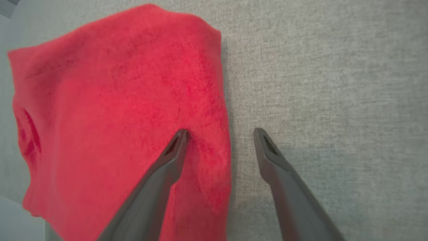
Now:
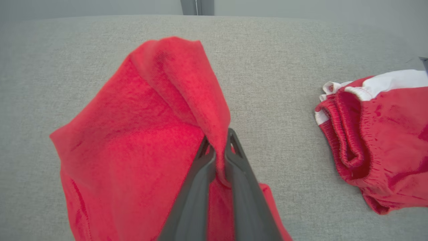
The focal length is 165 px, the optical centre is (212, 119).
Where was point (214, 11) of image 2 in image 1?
out of view
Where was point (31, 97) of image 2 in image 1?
out of view
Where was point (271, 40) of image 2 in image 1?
out of view
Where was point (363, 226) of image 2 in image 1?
out of view
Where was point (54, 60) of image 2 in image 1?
out of view
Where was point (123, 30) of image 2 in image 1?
out of view
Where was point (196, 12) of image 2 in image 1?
out of view
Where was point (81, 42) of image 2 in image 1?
out of view
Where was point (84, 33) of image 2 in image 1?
out of view
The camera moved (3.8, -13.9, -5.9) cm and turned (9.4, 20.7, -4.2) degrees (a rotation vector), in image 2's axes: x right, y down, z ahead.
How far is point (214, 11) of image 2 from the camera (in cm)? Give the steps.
Same point in image 1: out of view, so can't triangulate
Depth ≈ 55.7 cm
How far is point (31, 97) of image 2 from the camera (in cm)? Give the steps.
Same point in image 1: out of view, so can't triangulate
Depth ≈ 22.3 cm
